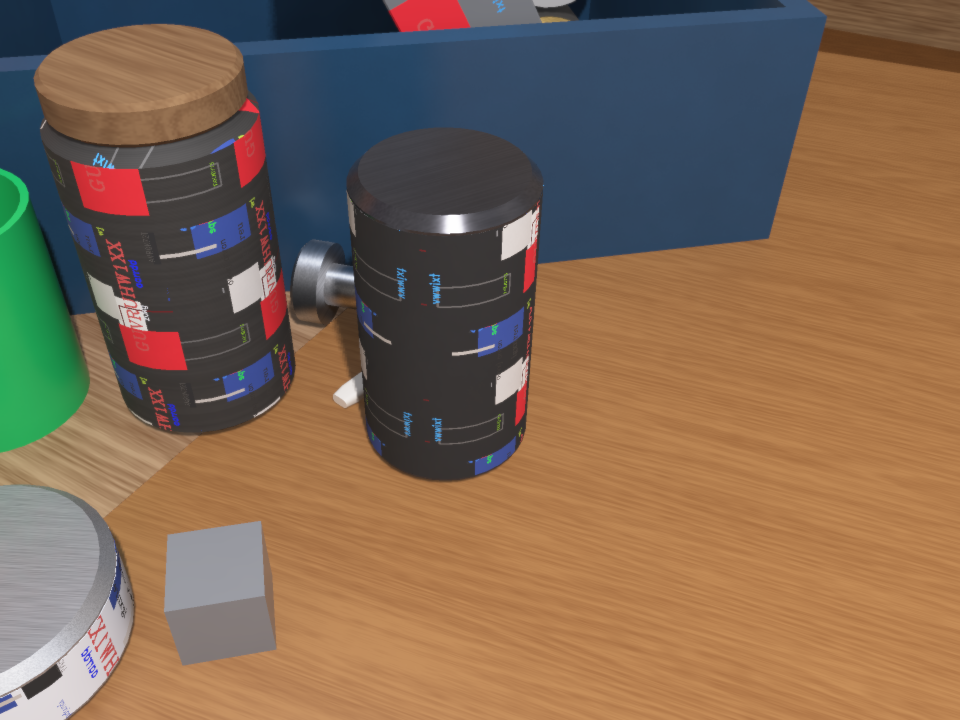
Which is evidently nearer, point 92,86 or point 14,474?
point 92,86

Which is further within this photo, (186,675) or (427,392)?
(427,392)

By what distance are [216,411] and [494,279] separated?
13.6 centimetres

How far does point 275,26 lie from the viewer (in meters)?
0.662

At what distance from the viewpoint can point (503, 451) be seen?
36.9cm

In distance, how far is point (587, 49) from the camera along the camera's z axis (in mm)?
413

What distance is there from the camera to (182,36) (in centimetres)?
33.2

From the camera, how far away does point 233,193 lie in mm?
326

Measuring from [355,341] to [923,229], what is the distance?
0.317 meters

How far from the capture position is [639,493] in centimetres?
36.9

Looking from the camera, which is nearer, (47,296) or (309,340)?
(47,296)

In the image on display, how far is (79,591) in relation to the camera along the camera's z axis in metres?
0.288

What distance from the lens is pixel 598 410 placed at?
15.90 inches

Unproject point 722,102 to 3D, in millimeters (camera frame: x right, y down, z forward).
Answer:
(114, -121, 445)

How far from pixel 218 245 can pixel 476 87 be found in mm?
146

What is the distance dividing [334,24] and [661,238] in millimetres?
319

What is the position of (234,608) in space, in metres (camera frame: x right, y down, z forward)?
(-0.077, 0.078, 0.295)

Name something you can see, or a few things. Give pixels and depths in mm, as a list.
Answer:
- can (445, 297): 308 mm
